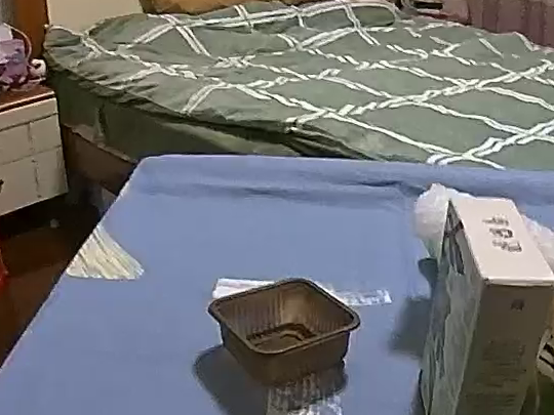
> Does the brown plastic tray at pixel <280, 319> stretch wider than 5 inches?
No
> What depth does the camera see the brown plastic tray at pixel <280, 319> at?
Around 15.6 inches
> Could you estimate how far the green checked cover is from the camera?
Around 66.5 inches
